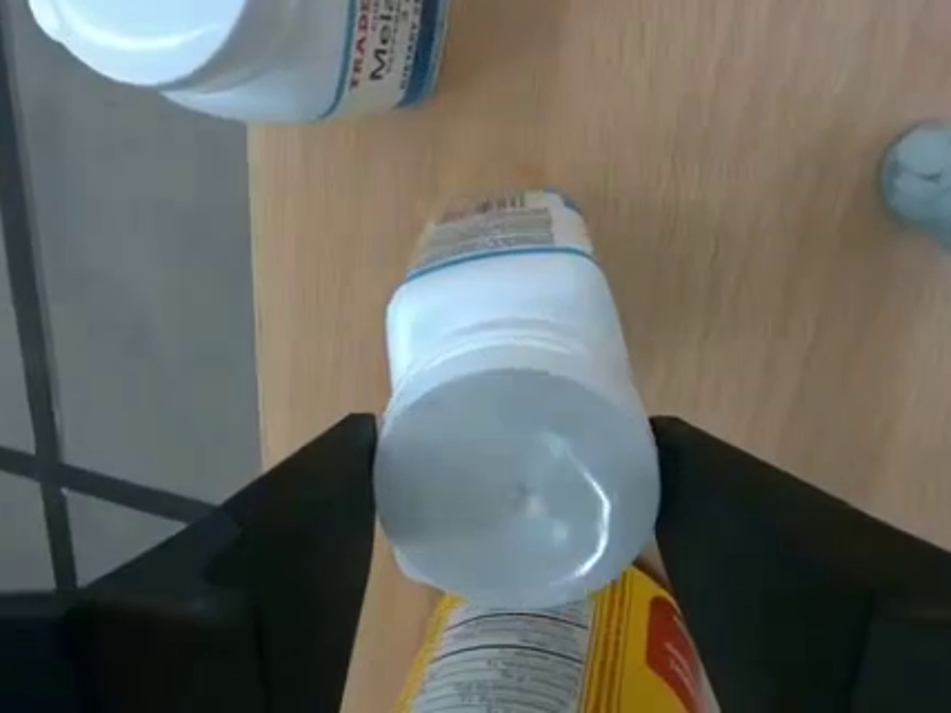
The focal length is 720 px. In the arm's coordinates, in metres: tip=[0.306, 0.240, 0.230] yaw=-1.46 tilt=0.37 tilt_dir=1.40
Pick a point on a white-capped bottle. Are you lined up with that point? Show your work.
White-capped bottle: at (514, 436)
Where the gripper would land: (515, 445)
Offset right in the picture ≈ 0.004 m
Offset up in the picture ≈ 0.009 m
Picture right, in the arm's axes = (cos(yaw), sin(yaw)) = (cos(-1.46), sin(-1.46)) = (0.111, -0.994)
Picture up, in the arm's axes = (-sin(yaw), cos(yaw)) = (0.994, 0.111)
Move = offset right × picture right + offset up × picture up = 0.004 × (0.111, -0.994) + 0.009 × (0.994, 0.111) = (0.009, -0.003) m
Goal = tip + move = (0.306, 0.240) + (0.009, -0.003) = (0.315, 0.237) m
Length of the move = √(0.009² + (-0.003)²) = 0.009 m
Lined up (within 0.02 m)? 0.009 < 0.02, so yes
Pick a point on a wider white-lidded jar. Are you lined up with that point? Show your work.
Wider white-lidded jar: at (247, 3)
Where the gripper would land: (515, 445)
Offset right in the picture ≈ -0.033 m
Offset up in the picture ≈ 0.062 m
Picture right, in the arm's axes = (cos(yaw), sin(yaw)) = (cos(-1.46), sin(-1.46)) = (0.111, -0.994)
Picture up, in the arm's axes = (-sin(yaw), cos(yaw)) = (0.994, 0.111)
Move = offset right × picture right + offset up × picture up = -0.033 × (0.111, -0.994) + 0.062 × (0.994, 0.111) = (0.058, 0.040) m
Goal = tip + move = (0.306, 0.240) + (0.058, 0.040) = (0.364, 0.280) m
Length of the move = √(0.058² + 0.040²) = 0.070 m
Lined up (within 0.02 m)? 0.070 ≥ 0.02, so no
